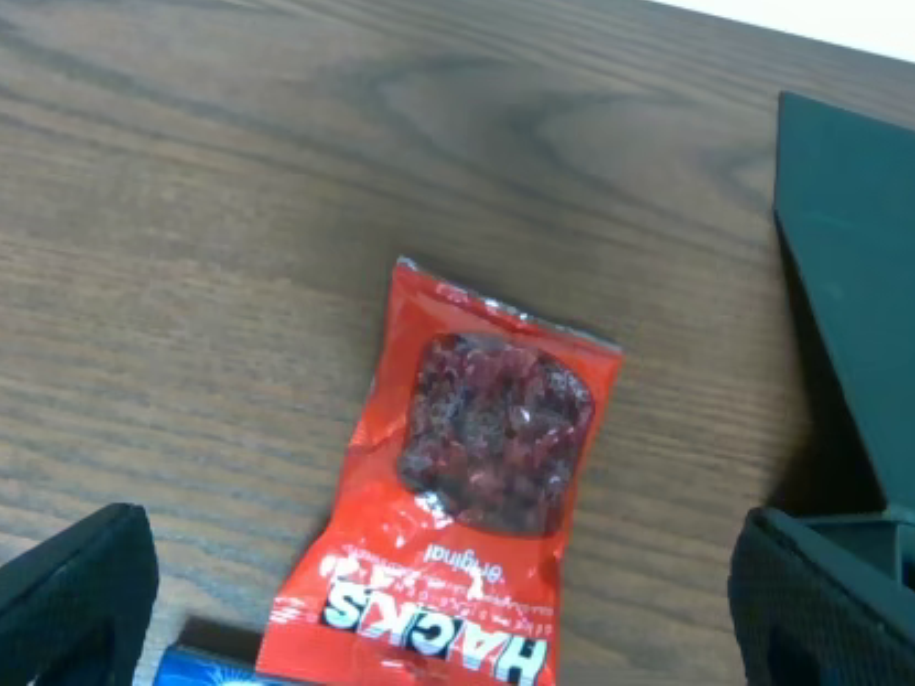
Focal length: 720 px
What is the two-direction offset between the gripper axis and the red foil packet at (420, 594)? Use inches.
left 0.3, then down 5.9
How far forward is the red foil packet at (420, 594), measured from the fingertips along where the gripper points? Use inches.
4.8
